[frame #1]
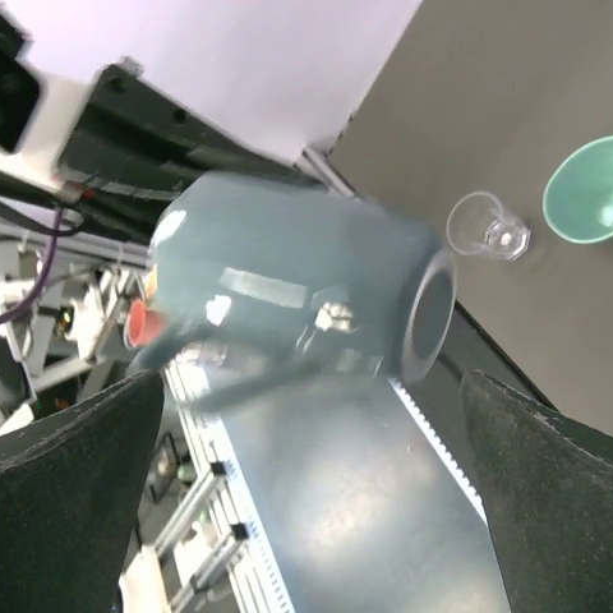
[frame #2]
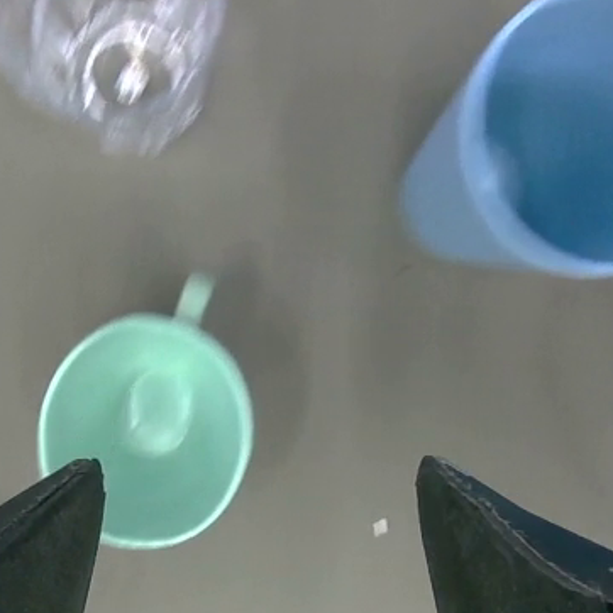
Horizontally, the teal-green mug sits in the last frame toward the left.
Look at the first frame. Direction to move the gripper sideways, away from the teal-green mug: left.
